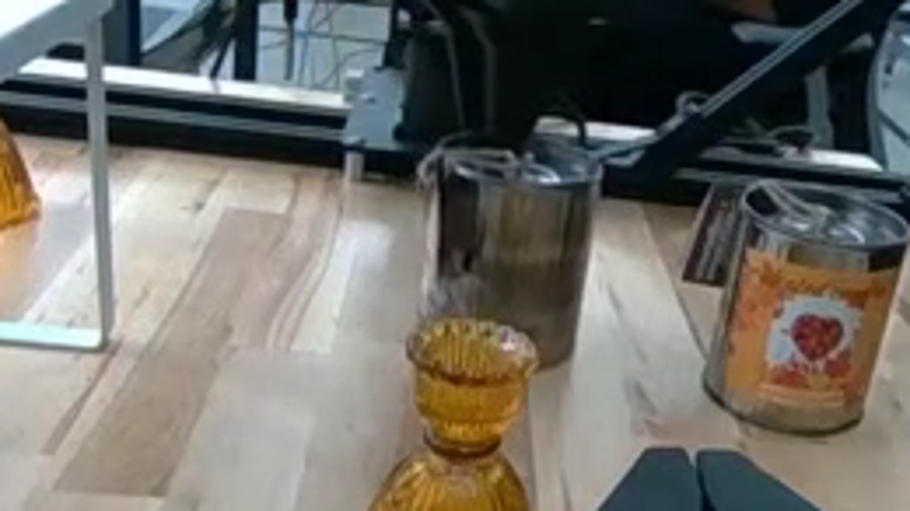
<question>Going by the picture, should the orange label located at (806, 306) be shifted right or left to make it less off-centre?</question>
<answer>left</answer>
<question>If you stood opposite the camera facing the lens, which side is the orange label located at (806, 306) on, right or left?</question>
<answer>left</answer>
